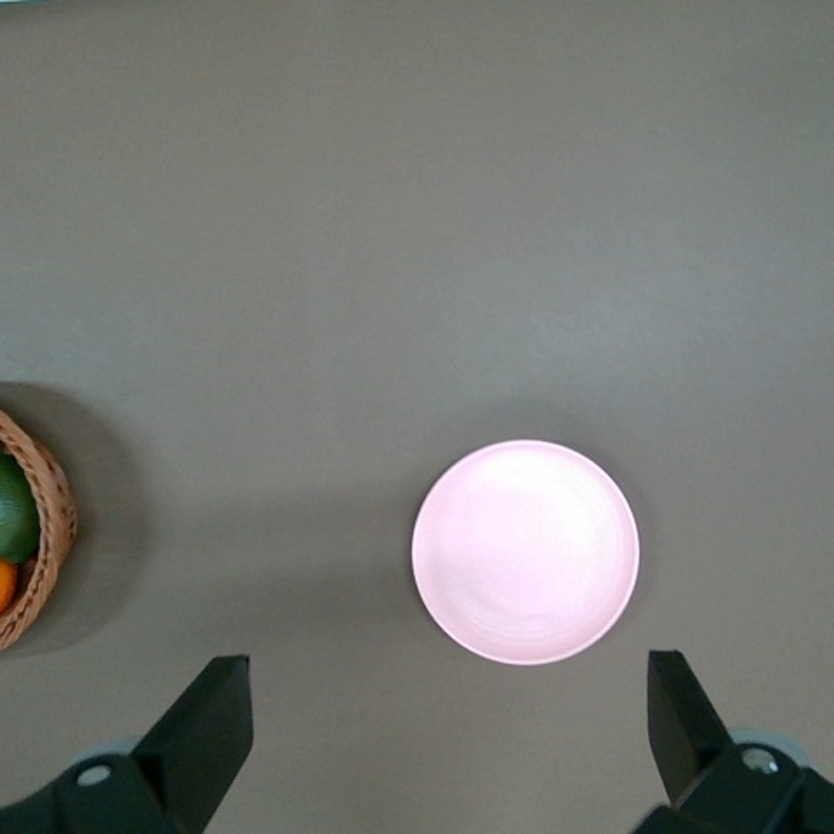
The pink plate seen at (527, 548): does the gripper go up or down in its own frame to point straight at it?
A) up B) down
B
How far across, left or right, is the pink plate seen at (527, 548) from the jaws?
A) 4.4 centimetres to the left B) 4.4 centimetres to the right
B
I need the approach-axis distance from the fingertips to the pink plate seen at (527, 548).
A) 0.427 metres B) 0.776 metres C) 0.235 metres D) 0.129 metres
A
